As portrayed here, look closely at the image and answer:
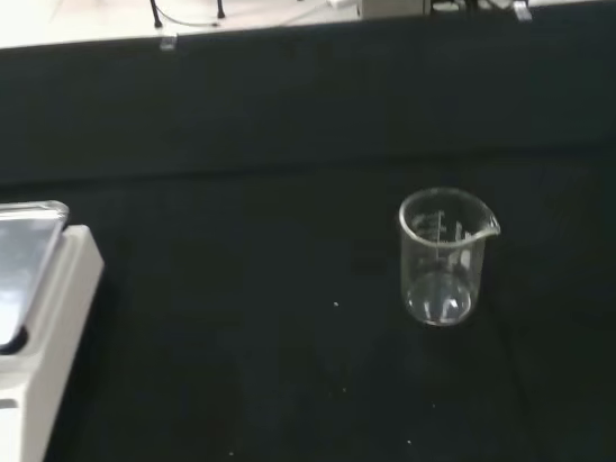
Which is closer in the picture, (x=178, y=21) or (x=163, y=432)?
(x=163, y=432)

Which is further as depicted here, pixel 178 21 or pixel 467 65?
pixel 178 21

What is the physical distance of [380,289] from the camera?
1.992 ft

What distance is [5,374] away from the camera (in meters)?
0.493

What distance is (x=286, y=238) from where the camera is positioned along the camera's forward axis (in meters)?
0.664

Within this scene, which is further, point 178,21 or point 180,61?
point 178,21

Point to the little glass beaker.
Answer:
[444, 256]

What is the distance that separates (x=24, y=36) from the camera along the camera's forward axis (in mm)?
2462

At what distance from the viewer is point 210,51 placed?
3.108 feet

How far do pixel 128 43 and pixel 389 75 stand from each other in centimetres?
38.0

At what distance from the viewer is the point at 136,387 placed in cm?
55.0

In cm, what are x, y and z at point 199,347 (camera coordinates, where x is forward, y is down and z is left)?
(57.5, 9.7, 9.0)

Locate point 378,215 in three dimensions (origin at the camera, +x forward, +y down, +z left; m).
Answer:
(0.679, -0.016, -0.070)

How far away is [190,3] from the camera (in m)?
2.565

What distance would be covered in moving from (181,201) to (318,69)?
293 mm

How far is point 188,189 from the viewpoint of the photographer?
2.391 feet

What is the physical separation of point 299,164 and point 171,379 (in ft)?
0.955

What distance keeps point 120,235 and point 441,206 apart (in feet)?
1.053
